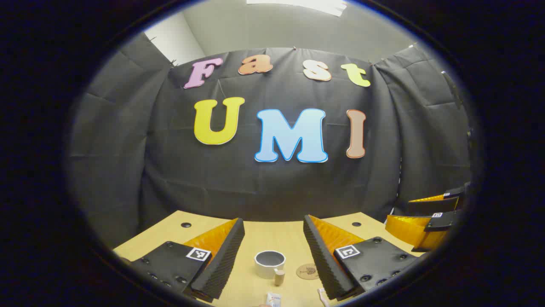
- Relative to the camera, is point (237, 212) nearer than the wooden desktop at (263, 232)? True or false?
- False
